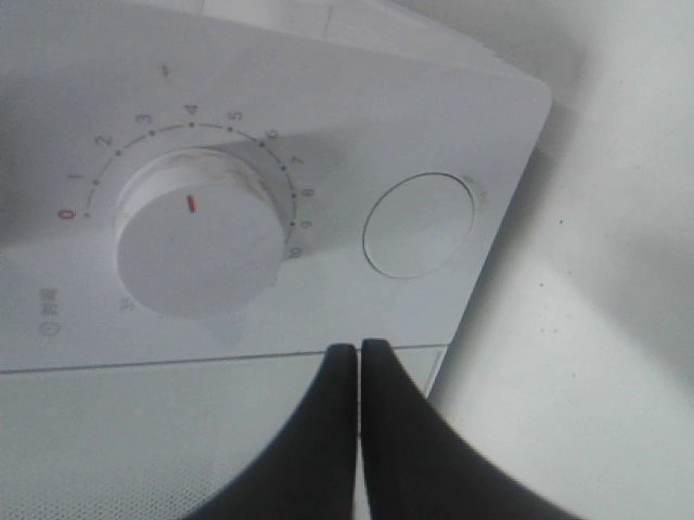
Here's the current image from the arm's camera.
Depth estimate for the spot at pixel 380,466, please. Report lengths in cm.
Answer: 7.8 cm
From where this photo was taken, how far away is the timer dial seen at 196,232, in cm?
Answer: 11.8 cm
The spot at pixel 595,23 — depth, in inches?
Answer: 6.5 in
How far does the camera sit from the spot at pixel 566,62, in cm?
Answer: 17.5 cm
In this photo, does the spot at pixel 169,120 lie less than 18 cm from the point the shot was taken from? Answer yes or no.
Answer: yes
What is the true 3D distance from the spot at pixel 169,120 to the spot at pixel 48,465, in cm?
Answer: 11.0 cm
